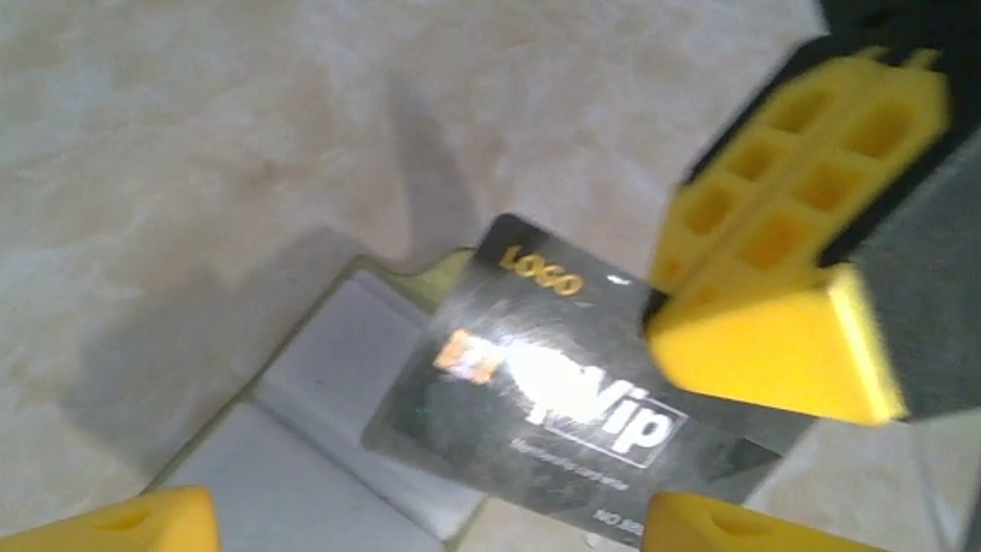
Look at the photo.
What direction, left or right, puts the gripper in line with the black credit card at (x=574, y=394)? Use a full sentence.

Relative to the gripper, the black credit card at (x=574, y=394) is on the right.

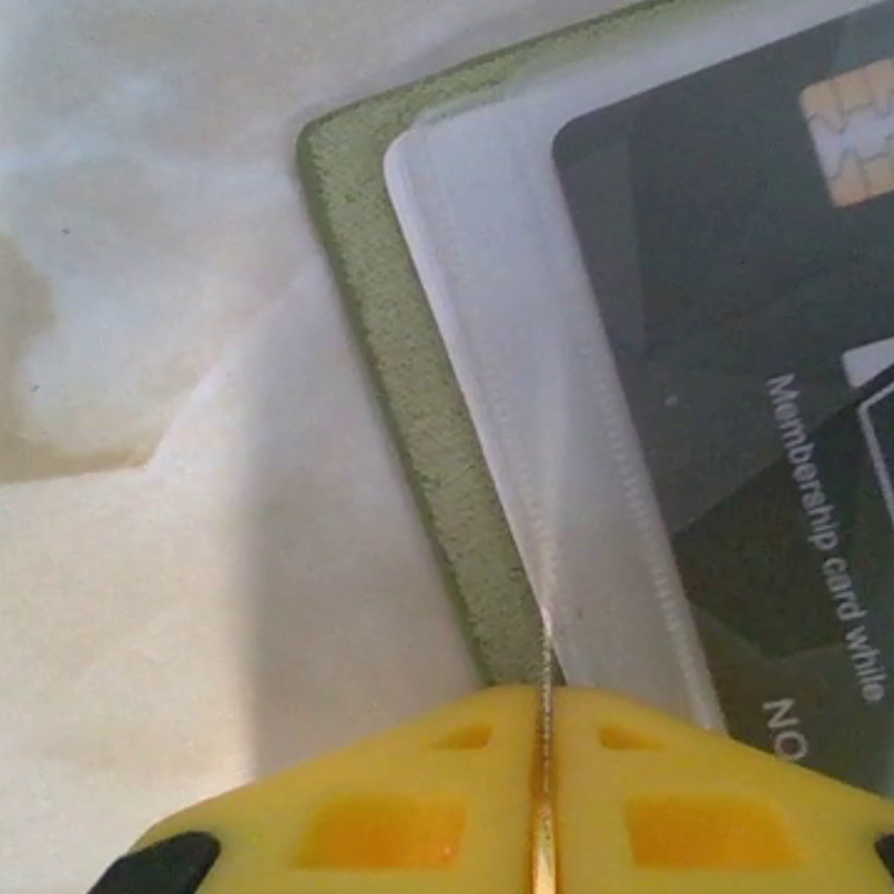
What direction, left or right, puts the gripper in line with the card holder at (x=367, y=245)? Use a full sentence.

Relative to the gripper, the card holder at (x=367, y=245) is on the left.

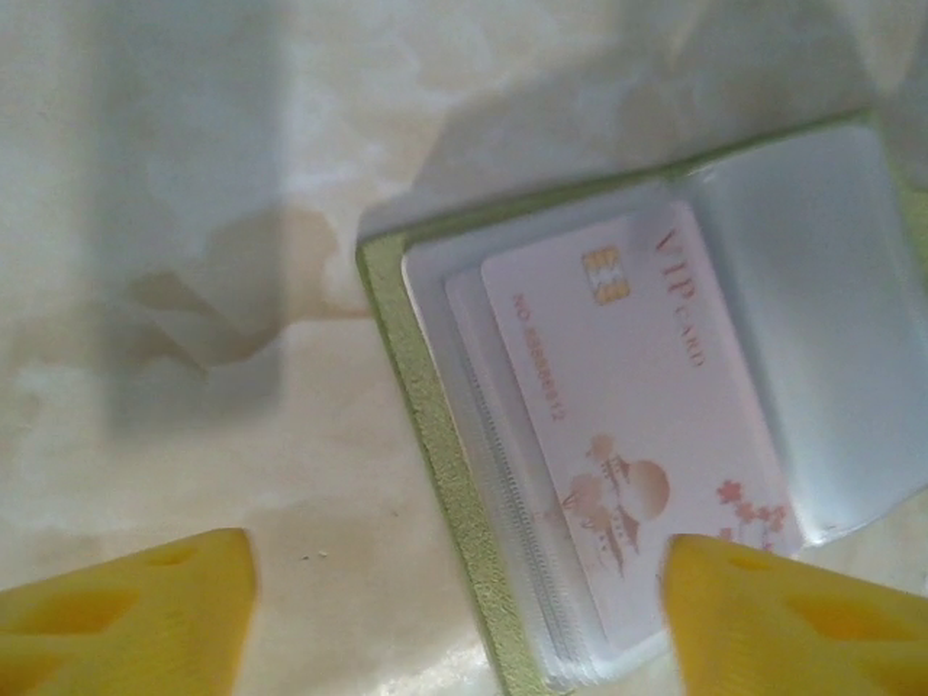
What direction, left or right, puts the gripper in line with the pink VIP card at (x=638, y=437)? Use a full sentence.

Relative to the gripper, the pink VIP card at (x=638, y=437) is on the right.

